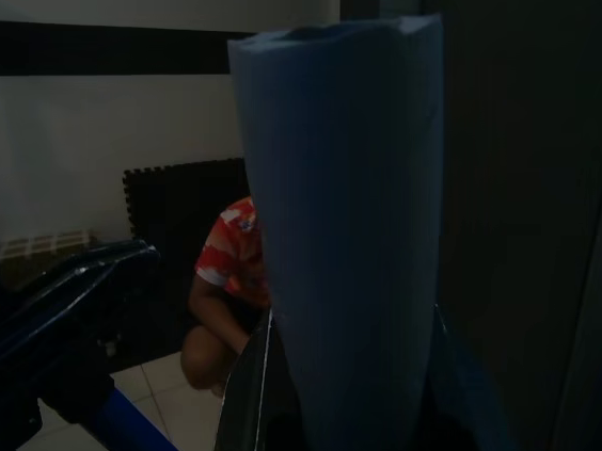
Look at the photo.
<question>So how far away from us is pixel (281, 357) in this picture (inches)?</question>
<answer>About 2.8in</answer>
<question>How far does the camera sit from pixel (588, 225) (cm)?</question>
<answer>About 79.5cm</answer>
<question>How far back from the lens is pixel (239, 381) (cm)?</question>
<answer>About 7.1cm</answer>
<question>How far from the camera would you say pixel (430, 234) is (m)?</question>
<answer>About 0.061m</answer>
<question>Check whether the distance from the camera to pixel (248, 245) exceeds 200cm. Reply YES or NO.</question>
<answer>NO</answer>
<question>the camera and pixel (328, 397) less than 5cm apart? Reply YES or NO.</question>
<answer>NO</answer>
